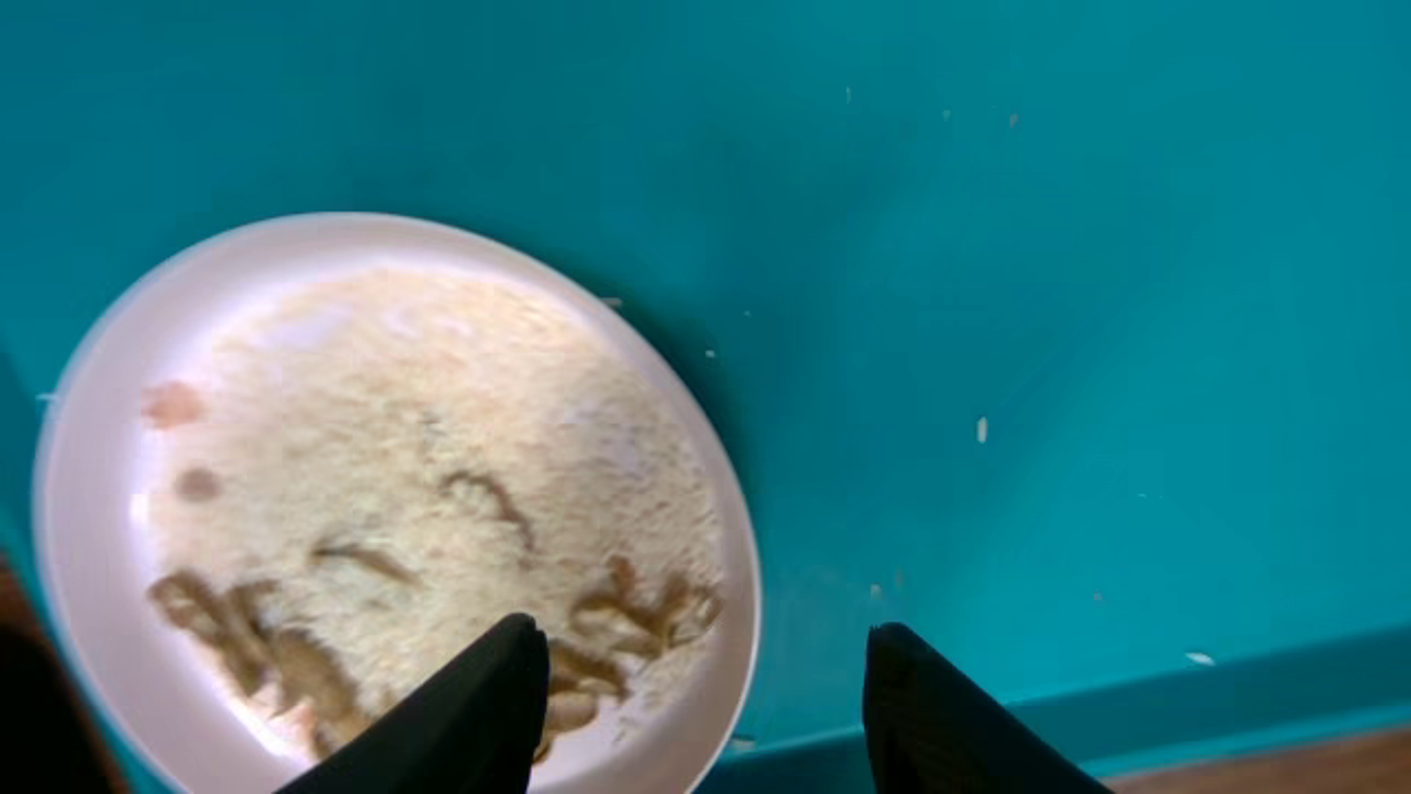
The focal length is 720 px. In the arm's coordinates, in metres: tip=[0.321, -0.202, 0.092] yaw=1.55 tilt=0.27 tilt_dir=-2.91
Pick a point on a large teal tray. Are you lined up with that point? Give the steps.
Large teal tray: pixel (1030, 212)
Where the gripper would land: (726, 472)
Error right in the image ≈ 0.070 m
Error up in the image ≈ 0.062 m
Image right, in the arm's axes = (cos(yaw), sin(yaw)) = (cos(1.55), sin(1.55)) = (0.021, 1.000)
Image up, in the arm's axes = (-sin(yaw), cos(yaw)) = (-1.000, 0.021)
Move = error right * image right + error up * image up = 0.070 * (0.021, 1.000) + 0.062 * (-1.000, 0.021) = (-0.061, 0.071) m
Target = tip + move = (0.321, -0.202) + (-0.061, 0.071) = (0.260, -0.131) m
Distance to move = sqrt((-0.061)^2 + 0.071^2) = 0.094 m
Lined up (within 0.02 m)? 0.094 >= 0.02, so no
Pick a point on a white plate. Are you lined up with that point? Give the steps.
White plate: pixel (155, 691)
Where the gripper would land: (726, 472)
Error right in the image ≈ -0.164 m
Error up in the image ≈ -0.072 m
Image right, in the arm's axes = (cos(yaw), sin(yaw)) = (cos(1.55), sin(1.55)) = (0.021, 1.000)
Image up, in the arm's axes = (-sin(yaw), cos(yaw)) = (-1.000, 0.021)
Move = error right * image right + error up * image up = -0.164 * (0.021, 1.000) + (-0.072) * (-1.000, 0.021) = (0.069, -0.166) m
Target = tip + move = (0.321, -0.202) + (0.069, -0.166) = (0.390, -0.368) m
Distance to move = sqrt(0.069^2 + (-0.166)^2) = 0.180 m
Lined up (within 0.02 m)? 0.180 >= 0.02, so no
